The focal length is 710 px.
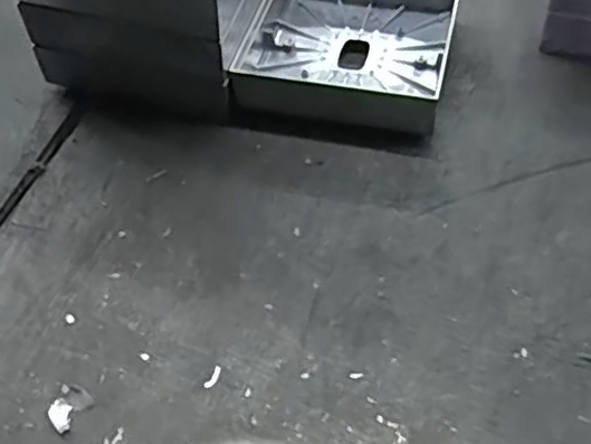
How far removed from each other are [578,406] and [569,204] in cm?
12.7

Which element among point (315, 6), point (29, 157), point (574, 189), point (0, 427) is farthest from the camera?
point (315, 6)

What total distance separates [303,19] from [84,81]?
0.163 metres

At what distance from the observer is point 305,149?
1.490 feet

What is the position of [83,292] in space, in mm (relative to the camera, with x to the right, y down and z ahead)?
(-119, 39, 404)

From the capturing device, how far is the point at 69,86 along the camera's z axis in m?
0.484

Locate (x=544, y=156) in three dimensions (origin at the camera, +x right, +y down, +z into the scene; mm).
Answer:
(155, -41, 433)

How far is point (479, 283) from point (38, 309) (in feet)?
0.797

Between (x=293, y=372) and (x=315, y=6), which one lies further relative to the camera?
(x=315, y=6)

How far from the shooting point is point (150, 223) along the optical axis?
0.428 m

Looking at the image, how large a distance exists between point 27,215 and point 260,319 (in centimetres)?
16.4

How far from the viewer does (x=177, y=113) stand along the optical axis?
18.73 inches

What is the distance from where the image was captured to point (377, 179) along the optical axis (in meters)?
0.434

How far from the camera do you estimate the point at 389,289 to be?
0.388 meters

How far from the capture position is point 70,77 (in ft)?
1.566

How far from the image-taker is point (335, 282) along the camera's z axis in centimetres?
39.2

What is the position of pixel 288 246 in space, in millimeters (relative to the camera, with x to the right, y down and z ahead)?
(-4, 14, 409)

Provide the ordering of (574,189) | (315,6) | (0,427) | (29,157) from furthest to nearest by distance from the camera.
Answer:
(315,6) → (29,157) → (574,189) → (0,427)

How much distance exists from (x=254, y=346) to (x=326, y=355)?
3.9 centimetres

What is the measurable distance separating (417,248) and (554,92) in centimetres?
16.1

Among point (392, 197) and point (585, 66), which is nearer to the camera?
point (392, 197)

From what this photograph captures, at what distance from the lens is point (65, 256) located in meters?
0.419

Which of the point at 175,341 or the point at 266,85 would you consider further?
the point at 266,85
